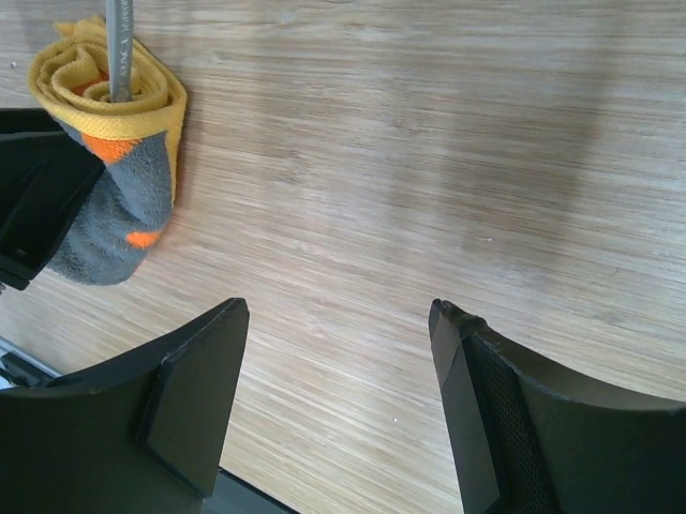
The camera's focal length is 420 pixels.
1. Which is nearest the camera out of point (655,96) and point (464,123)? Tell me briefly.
Point (655,96) is the nearer one.
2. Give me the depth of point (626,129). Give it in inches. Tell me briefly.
Roughly 5.0 in from the viewpoint.
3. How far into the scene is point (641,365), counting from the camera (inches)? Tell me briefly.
Looks like 6.0 in.
